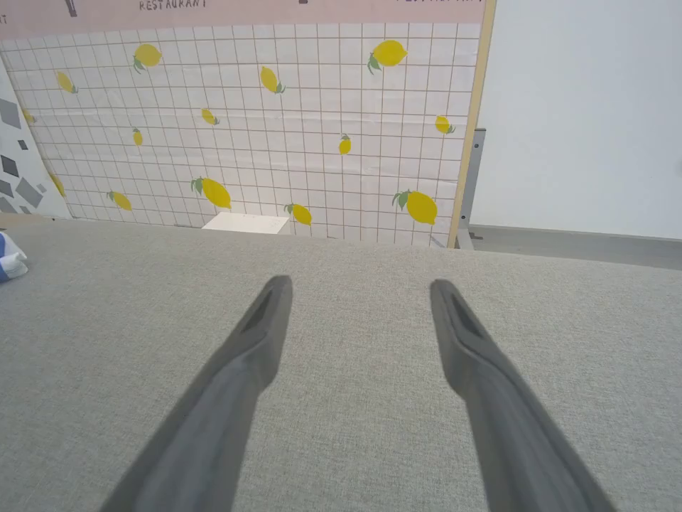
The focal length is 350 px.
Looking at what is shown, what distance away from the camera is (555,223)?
3.394 feet

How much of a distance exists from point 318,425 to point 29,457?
0.186 metres

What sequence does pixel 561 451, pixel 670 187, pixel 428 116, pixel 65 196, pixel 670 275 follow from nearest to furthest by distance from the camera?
pixel 561 451 < pixel 670 275 < pixel 428 116 < pixel 670 187 < pixel 65 196

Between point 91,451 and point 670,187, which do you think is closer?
point 91,451

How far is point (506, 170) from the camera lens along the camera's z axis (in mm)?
984

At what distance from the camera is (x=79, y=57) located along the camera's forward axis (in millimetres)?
883

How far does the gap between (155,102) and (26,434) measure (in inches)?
35.21

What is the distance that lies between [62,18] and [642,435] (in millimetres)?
1284

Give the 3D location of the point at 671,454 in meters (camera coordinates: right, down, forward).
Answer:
(0.208, 0.125, 0.207)

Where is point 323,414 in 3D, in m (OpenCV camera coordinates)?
(-0.011, 0.108, 0.240)

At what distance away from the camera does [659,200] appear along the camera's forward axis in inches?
36.87

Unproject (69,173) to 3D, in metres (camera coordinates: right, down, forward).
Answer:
(-0.842, -0.256, 1.092)

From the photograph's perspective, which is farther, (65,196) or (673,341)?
(65,196)

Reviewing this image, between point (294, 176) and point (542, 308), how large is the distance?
0.734 m

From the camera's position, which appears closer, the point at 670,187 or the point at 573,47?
the point at 573,47

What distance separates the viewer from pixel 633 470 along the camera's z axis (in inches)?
7.90

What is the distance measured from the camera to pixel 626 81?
2.671ft

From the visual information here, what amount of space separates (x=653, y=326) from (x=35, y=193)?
158.6 centimetres

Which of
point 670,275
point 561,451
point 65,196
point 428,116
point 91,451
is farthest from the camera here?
point 65,196

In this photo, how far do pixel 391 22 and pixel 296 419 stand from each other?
0.774 m

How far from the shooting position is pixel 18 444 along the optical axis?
0.227 m

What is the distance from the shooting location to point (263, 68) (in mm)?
814

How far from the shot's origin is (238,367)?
0.259 feet
